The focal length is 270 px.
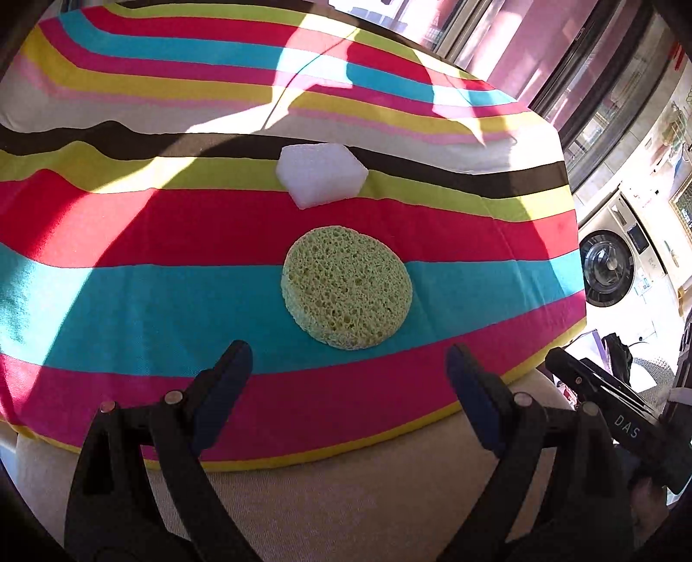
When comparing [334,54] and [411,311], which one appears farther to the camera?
[334,54]

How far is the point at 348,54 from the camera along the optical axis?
1.096 feet

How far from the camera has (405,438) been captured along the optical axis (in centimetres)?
11.9

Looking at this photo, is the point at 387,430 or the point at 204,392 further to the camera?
the point at 387,430

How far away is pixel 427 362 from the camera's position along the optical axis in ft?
0.484

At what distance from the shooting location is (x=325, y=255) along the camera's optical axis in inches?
5.69

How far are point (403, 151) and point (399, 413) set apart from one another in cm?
28.3

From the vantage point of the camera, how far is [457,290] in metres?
0.191

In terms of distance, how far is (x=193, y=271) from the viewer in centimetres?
12.7

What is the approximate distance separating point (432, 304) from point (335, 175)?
111mm

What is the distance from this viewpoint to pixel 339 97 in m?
0.311

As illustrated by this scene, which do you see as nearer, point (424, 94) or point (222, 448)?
point (222, 448)

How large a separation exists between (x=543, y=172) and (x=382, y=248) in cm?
36.0

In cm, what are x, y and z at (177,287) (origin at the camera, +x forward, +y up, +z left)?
(11.8, -0.9, 8.8)

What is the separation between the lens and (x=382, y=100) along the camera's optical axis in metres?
0.345

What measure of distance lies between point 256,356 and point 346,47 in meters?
0.468

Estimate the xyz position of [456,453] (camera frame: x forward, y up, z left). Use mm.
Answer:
(118, -105, -62)

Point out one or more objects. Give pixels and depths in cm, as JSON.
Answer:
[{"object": "round green sponge", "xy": [346, 288], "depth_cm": 14.0}, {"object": "striped cloth", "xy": [129, 302], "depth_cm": 10.2}, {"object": "white foam block", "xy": [321, 174], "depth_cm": 17.6}]
